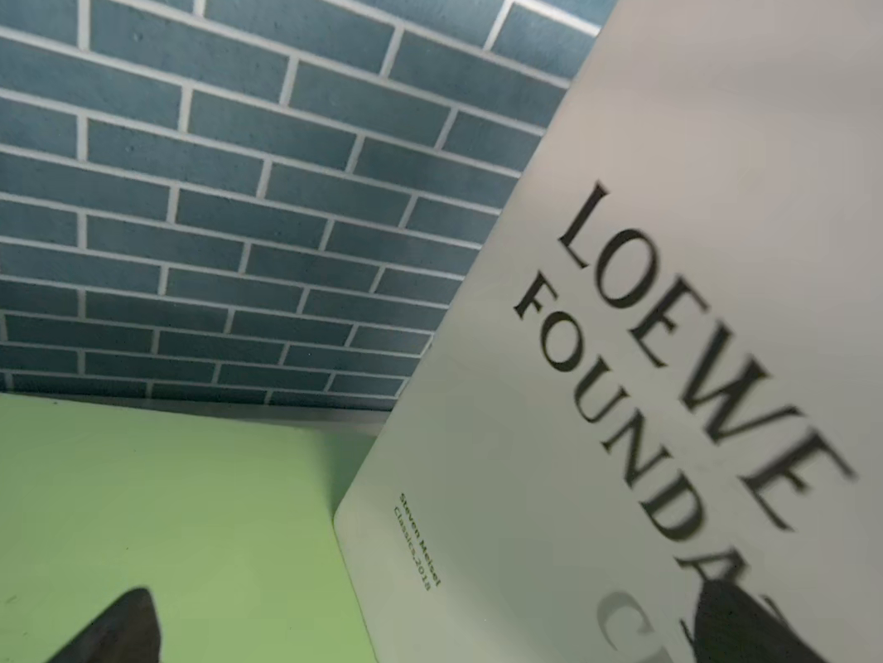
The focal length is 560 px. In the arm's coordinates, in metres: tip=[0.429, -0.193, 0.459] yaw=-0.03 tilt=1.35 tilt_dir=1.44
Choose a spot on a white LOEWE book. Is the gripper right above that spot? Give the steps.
White LOEWE book: at (857, 259)
Where the gripper would land: below the picture
Error right in the picture ≈ 0.068 m
Error up in the picture ≈ 0.049 m
Picture right, in the arm's axes = (cos(yaw), sin(yaw)) = (cos(-0.03), sin(-0.03)) = (1.000, -0.030)
Picture up, in the arm's axes = (-sin(yaw), cos(yaw)) = (0.030, 1.000)
Move = error right · picture right + error up · picture up = 0.068 · (1.000, -0.030) + 0.049 · (0.030, 1.000) = (0.069, 0.047) m
Target = tip + move = (0.429, -0.193) + (0.069, 0.047) = (0.498, -0.146) m
Distance to move = √(0.069² + 0.047²) = 0.083 m
Lined up (within 0.02 m)? 0.083 ≥ 0.02, so no
